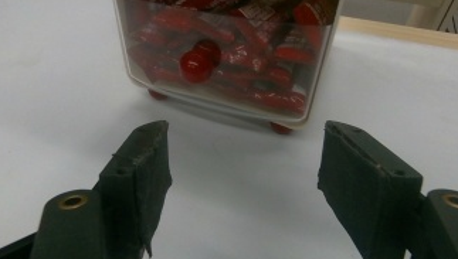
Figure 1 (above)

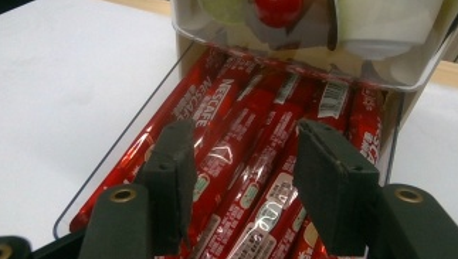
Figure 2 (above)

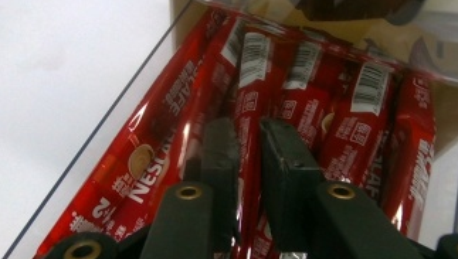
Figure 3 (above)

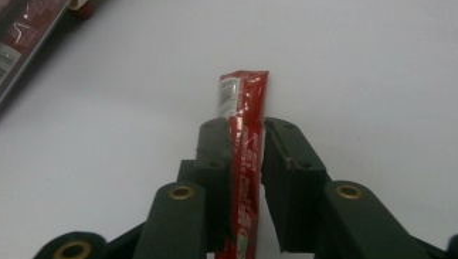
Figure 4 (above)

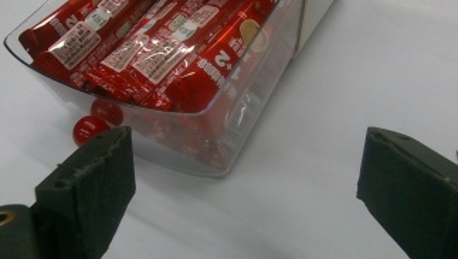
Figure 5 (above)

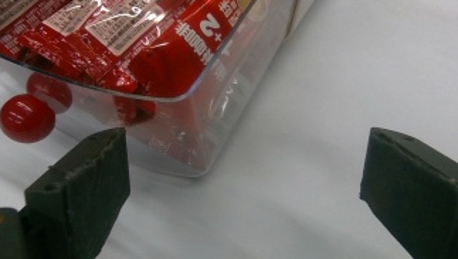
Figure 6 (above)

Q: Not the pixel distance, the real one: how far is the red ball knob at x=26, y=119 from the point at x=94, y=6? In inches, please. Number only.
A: 1.9
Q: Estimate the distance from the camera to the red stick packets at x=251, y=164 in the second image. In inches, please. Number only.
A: 6.1
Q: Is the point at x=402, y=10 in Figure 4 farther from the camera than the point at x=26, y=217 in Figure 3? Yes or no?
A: Yes
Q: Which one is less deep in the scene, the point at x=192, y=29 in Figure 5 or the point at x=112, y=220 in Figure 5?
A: point at x=112, y=220 in Figure 5
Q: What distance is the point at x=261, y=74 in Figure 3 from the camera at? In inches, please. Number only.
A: 5.2
